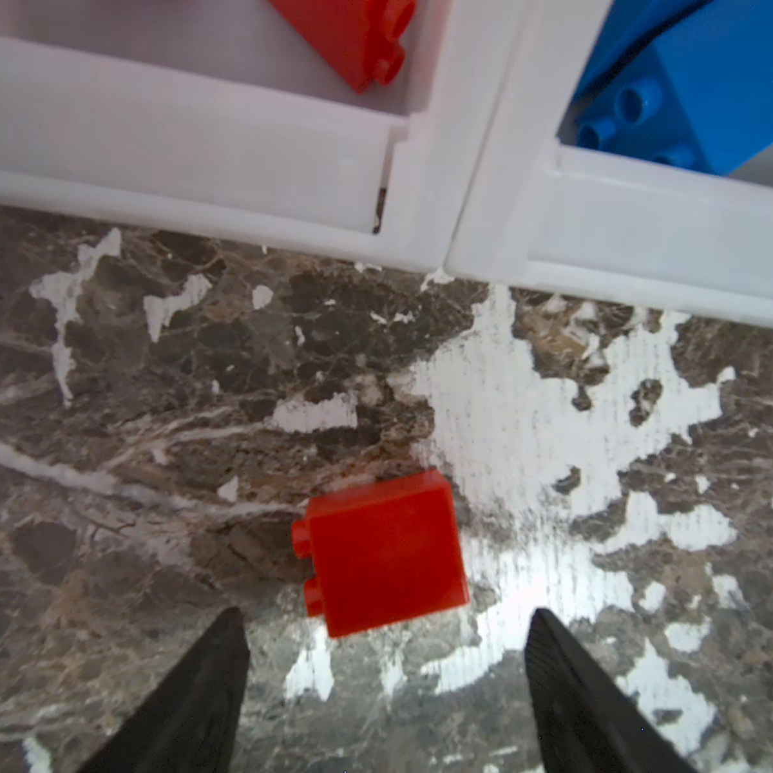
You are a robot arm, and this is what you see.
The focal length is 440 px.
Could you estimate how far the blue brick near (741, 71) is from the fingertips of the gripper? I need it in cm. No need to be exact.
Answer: 14
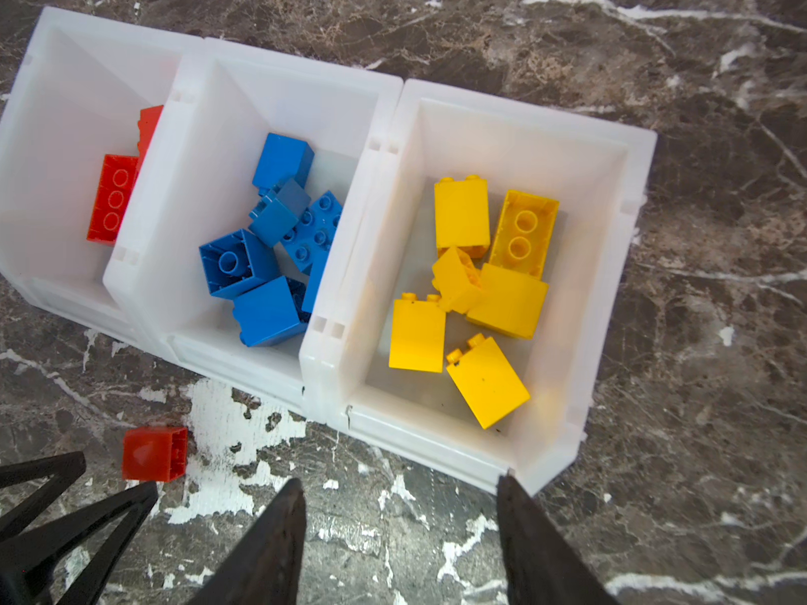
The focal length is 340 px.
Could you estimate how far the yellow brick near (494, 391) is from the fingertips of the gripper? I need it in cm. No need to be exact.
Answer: 11
